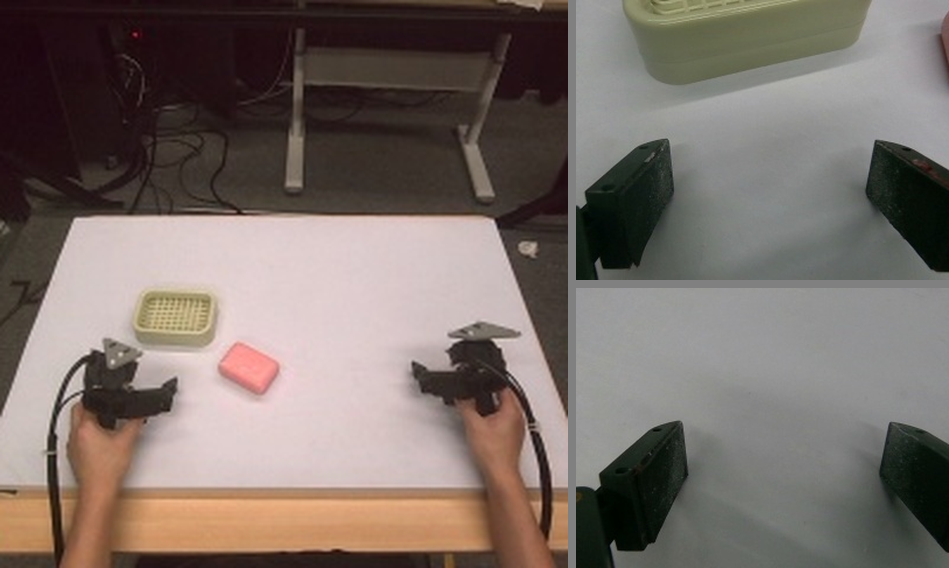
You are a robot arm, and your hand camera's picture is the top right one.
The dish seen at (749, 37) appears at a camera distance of 12 centimetres.
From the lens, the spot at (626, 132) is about 11 centimetres away.
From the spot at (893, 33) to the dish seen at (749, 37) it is 9 centimetres.
